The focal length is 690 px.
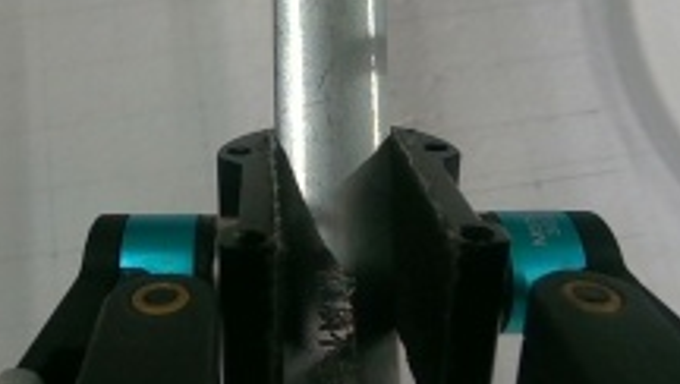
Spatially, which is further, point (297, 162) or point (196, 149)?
point (196, 149)

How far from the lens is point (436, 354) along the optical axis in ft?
0.264

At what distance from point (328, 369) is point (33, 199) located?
138 mm

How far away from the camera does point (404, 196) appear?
0.301 ft

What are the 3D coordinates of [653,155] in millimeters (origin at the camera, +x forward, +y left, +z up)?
(214, -92, 11)

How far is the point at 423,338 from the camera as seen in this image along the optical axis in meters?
0.085

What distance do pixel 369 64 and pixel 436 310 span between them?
3.7 centimetres

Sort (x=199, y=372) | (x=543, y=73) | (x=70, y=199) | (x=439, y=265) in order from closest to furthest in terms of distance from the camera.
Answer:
(x=199, y=372) < (x=439, y=265) < (x=70, y=199) < (x=543, y=73)

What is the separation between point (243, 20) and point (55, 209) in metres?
0.083

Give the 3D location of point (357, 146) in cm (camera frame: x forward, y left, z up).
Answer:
(9.7, -0.2, 0.6)

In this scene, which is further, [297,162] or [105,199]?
[105,199]

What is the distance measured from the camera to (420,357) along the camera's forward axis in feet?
0.281

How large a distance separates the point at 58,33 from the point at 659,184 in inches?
7.46

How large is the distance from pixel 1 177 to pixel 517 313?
16.9cm

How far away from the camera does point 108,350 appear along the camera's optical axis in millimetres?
61

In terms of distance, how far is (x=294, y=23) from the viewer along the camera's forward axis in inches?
3.86

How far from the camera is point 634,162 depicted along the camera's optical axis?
8.39 inches

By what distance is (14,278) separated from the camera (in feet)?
0.620

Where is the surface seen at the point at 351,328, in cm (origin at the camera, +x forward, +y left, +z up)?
(9.3, -0.1, -1.8)

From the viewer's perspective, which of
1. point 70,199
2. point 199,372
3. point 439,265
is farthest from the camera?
point 70,199

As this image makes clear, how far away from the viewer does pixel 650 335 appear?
0.067 m

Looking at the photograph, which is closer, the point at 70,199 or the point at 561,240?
the point at 561,240

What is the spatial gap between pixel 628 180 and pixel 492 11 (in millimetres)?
66
